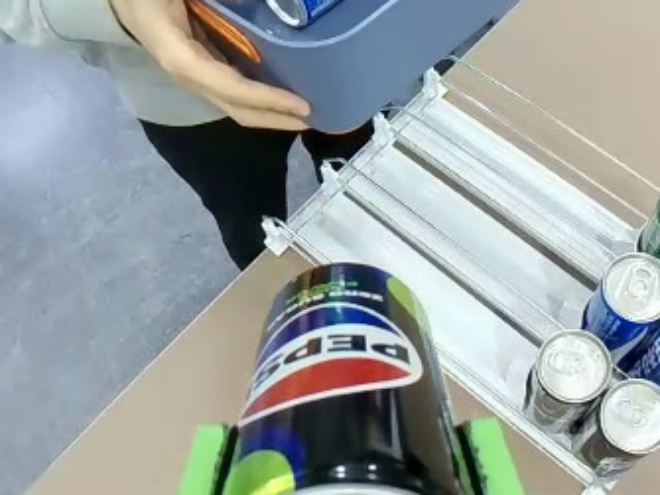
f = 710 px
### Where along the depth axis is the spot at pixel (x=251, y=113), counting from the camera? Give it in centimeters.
45.7 centimeters

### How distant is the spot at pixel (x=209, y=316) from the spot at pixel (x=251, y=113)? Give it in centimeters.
25.0 centimeters

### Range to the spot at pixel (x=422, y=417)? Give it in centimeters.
12.4 centimeters

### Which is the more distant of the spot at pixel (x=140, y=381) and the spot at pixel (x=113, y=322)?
The spot at pixel (x=113, y=322)

